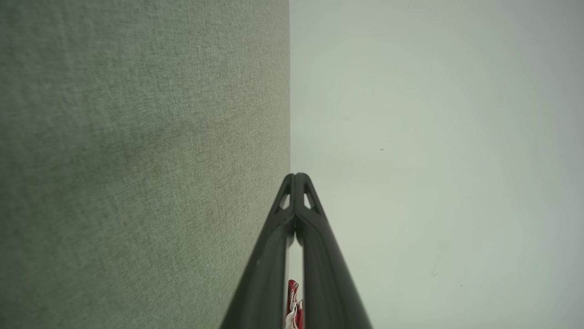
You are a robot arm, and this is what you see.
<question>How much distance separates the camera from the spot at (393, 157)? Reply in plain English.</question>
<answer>I'd say 44.2 cm.</answer>
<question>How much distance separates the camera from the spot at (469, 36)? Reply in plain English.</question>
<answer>I'd say 35.3 cm.</answer>
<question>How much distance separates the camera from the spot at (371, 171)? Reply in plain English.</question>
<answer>I'd say 46.4 cm.</answer>
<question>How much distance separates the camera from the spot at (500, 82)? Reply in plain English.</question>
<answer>I'd say 35.7 cm.</answer>
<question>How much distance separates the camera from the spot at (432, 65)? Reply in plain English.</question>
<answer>I'd say 38.1 cm.</answer>
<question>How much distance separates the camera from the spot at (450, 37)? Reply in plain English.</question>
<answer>I'd say 36.2 cm.</answer>
